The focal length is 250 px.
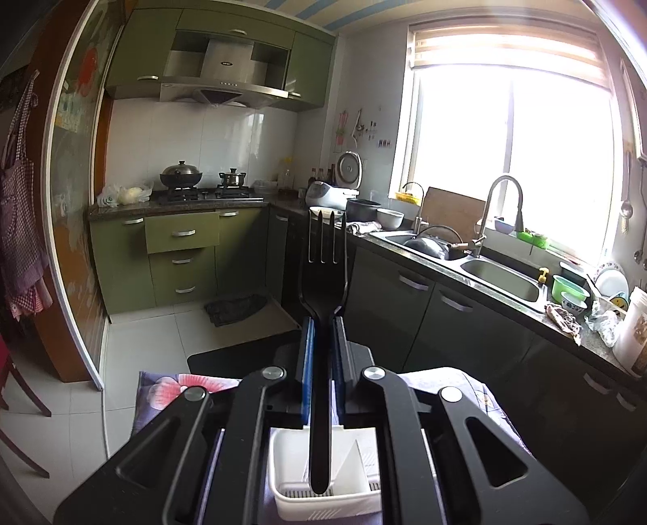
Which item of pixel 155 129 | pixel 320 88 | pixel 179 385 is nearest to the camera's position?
pixel 179 385

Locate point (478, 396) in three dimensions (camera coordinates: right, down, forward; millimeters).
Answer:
(303, 254, 359)

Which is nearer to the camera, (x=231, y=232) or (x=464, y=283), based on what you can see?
(x=464, y=283)

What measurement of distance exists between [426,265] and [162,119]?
6.717ft

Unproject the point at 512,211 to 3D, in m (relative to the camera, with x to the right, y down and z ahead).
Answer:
(1.037, -0.288, 1.029)

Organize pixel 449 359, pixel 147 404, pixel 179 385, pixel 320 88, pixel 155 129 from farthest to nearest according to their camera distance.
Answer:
pixel 320 88 → pixel 155 129 → pixel 449 359 → pixel 179 385 → pixel 147 404

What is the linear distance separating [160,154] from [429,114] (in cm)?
199.1

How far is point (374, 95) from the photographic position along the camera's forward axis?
1487 millimetres

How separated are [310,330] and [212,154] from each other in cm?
212.4

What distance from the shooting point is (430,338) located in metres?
0.816

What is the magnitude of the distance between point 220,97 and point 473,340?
2054mm

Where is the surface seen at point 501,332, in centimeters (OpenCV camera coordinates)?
(54.9, 20.5, 59.0)

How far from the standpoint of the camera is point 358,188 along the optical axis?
172.3 centimetres

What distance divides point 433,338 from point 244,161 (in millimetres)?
1980

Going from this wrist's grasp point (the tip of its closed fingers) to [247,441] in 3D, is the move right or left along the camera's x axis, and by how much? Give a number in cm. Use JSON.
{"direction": "left", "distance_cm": 1.9}

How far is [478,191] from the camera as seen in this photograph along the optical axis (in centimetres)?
119.2

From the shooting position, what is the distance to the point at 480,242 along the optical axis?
3.193ft

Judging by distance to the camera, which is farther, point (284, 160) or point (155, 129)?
point (284, 160)

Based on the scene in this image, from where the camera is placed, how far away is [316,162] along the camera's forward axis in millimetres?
1966

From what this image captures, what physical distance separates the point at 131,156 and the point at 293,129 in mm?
1497

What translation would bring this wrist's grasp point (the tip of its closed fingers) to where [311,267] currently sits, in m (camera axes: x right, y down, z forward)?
(-0.005, -0.033, 0.013)

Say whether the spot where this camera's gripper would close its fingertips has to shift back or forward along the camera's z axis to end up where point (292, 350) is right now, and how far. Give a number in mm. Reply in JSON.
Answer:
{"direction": "back", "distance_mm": 31}

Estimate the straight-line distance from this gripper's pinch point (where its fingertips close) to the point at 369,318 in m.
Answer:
0.984

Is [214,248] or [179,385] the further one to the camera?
[214,248]

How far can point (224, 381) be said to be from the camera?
1.181 ft

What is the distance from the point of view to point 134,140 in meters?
1.326

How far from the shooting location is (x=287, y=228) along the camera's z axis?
5.024ft
